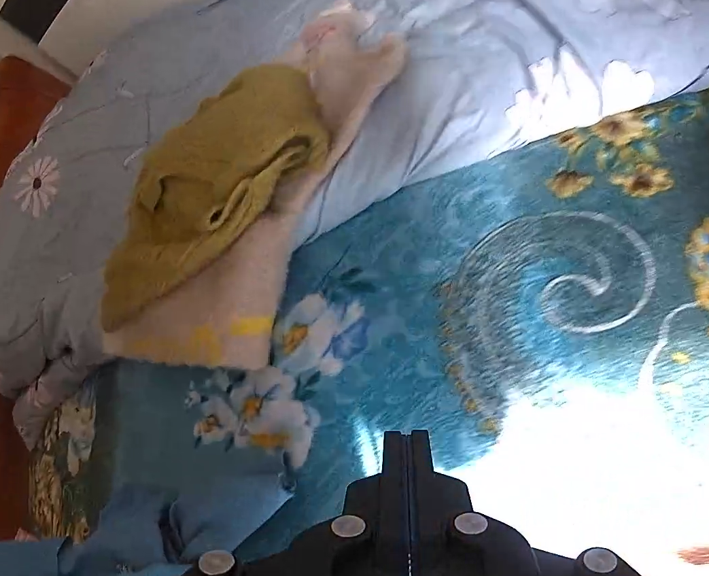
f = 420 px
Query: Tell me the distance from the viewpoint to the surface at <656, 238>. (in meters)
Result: roughly 0.210 m
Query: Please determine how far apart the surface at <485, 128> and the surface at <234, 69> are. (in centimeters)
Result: roughly 57.9 cm
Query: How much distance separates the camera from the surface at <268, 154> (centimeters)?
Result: roughly 32.9 cm
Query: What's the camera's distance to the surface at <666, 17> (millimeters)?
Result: roughly 209 mm
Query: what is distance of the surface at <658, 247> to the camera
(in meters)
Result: roughly 0.208 m
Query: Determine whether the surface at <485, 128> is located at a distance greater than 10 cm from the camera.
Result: yes
